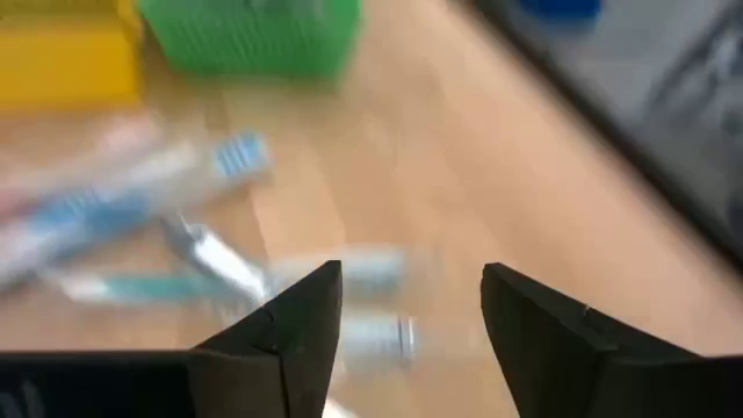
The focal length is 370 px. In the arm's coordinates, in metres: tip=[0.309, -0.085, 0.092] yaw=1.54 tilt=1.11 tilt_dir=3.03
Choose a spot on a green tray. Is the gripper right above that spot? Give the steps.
Green tray: at (221, 38)
Spot straight below the gripper: (362, 381)
Error right in the image ~ -0.112 m
Error up in the image ~ 0.197 m
Image right, in the arm's axes = (cos(yaw), sin(yaw)) = (cos(1.54), sin(1.54)) = (0.031, 1.000)
Image up, in the arm's axes = (-sin(yaw), cos(yaw)) = (-1.000, 0.031)
Move = error right * image right + error up * image up = -0.112 * (0.031, 1.000) + 0.197 * (-1.000, 0.031) = (-0.200, -0.106) m
Goal = tip + move = (0.309, -0.085) + (-0.200, -0.106) = (0.109, -0.191) m
Length of the move = sqrt((-0.200)**2 + (-0.106)**2) = 0.226 m
Lined up (within 0.02 m)? 0.226 >= 0.02, so no
